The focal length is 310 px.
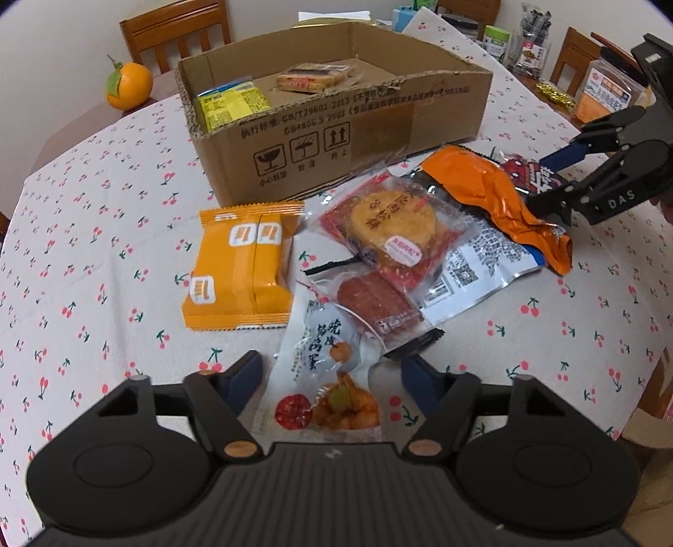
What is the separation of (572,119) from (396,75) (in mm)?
298

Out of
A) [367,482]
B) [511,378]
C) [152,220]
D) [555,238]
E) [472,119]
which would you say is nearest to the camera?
[367,482]

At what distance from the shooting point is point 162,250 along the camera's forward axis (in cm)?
20.6

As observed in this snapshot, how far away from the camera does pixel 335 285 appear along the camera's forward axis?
0.169 m

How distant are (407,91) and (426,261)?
0.409 feet

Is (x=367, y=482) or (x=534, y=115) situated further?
(x=534, y=115)

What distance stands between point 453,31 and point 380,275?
0.509 meters

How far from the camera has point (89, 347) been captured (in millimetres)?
166

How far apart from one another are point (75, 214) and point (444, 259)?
13.51 inches

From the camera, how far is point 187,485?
0.148 ft

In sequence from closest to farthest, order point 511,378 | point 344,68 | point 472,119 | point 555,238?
point 511,378
point 555,238
point 472,119
point 344,68

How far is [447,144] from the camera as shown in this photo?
258mm

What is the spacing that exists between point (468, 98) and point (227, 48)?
28.6 centimetres

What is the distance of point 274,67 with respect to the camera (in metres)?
0.337

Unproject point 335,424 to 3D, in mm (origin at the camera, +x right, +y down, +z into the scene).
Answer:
(1, 64, 132)

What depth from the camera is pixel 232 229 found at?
0.175 metres

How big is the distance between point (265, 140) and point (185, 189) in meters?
0.112

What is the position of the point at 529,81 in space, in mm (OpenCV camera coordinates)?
(363, -371, 402)

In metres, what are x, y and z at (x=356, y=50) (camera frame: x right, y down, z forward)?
(0.034, -0.332, 0.357)

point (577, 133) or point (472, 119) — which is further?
point (577, 133)

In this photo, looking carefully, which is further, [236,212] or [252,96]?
[252,96]

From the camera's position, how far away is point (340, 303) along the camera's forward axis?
160 millimetres

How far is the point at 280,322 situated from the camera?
0.550 feet
